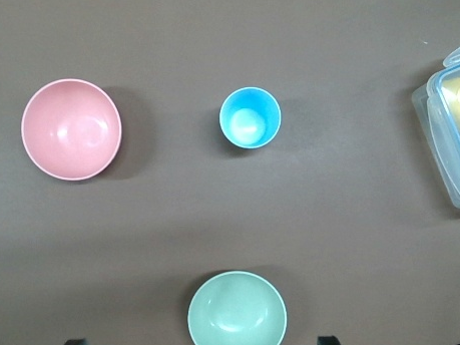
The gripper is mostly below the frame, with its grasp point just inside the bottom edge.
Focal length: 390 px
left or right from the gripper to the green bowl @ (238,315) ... right
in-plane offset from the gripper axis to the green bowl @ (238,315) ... right 2.6 cm and down 15.8 cm
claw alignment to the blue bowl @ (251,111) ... right 4.5 cm and up 14.1 cm
